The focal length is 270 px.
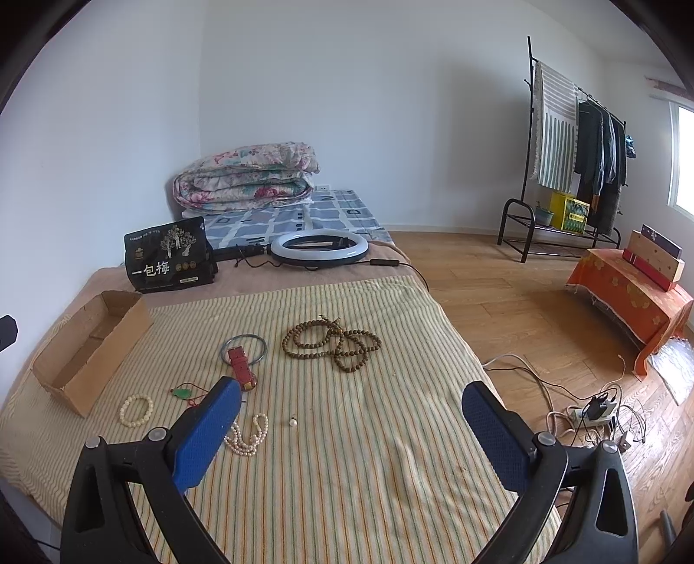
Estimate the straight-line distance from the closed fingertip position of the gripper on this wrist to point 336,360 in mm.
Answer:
236

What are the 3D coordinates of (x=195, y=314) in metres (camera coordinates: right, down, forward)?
(-0.292, 0.025, 0.447)

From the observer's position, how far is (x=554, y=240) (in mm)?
1875

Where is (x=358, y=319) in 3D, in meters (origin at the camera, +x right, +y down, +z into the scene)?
(0.014, 0.031, 0.438)

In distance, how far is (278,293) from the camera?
0.51 m

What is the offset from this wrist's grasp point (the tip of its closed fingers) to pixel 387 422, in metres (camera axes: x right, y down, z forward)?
(0.042, 0.101, 0.149)

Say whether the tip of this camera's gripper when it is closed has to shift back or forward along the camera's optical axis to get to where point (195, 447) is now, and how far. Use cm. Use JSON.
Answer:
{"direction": "back", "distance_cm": 6.4}

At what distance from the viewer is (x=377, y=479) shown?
0.22m

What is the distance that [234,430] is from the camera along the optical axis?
0.857 feet

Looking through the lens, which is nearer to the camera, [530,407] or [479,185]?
[530,407]

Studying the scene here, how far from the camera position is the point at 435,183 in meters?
1.72

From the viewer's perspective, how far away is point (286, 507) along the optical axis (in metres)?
0.19

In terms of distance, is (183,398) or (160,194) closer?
(183,398)

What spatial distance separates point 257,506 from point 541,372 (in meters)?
0.94

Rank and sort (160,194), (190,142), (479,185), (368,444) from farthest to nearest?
(479,185)
(190,142)
(160,194)
(368,444)

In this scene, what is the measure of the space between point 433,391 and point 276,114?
174.7 centimetres

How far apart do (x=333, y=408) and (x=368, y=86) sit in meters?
1.81

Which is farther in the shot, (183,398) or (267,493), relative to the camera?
(183,398)

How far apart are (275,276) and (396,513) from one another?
51.3 centimetres

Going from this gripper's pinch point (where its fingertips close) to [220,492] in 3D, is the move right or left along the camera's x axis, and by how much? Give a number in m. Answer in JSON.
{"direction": "left", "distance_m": 0.131}

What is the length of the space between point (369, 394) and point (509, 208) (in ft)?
6.61

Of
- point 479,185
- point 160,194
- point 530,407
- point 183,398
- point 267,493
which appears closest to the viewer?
point 267,493

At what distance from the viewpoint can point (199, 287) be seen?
542mm

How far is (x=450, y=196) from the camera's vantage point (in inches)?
69.90

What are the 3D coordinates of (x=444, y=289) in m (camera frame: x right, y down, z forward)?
(0.448, -0.056, 1.196)

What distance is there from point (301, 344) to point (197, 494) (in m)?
0.25

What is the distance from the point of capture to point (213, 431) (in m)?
0.08
